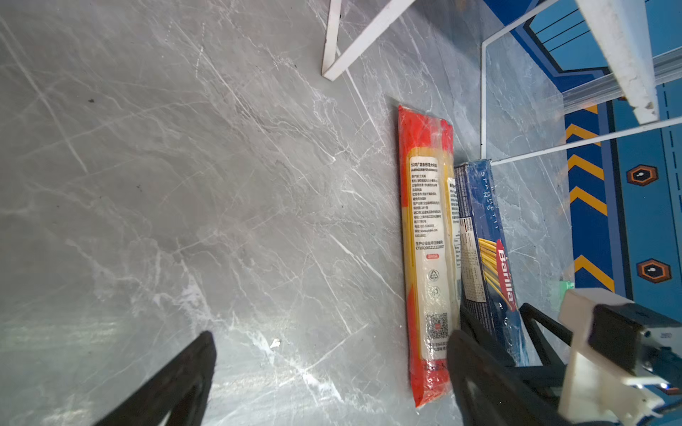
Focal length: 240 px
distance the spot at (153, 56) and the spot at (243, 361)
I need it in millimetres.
They're about 203 mm apart.

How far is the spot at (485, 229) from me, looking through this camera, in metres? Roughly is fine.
Approximately 0.28 m.

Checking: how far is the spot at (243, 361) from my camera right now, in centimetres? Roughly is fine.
Depth: 17 cm.

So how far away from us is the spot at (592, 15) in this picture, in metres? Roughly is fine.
About 0.14 m from the camera.

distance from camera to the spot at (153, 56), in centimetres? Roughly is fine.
About 16 cm.

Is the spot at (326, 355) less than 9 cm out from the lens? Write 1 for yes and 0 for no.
0

